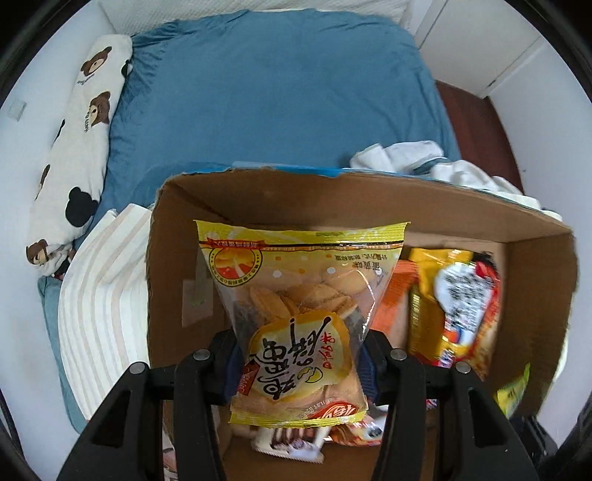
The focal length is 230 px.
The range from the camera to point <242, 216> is fifteen centimetres.
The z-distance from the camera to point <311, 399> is eight centimetres.
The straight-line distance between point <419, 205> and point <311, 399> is eleven centimetres.
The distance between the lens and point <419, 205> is eleven centimetres.
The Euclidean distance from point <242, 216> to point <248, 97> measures sixty-one centimetres.
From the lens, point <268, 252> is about eight centimetres away.
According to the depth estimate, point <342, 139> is fifty-six centimetres from the camera.
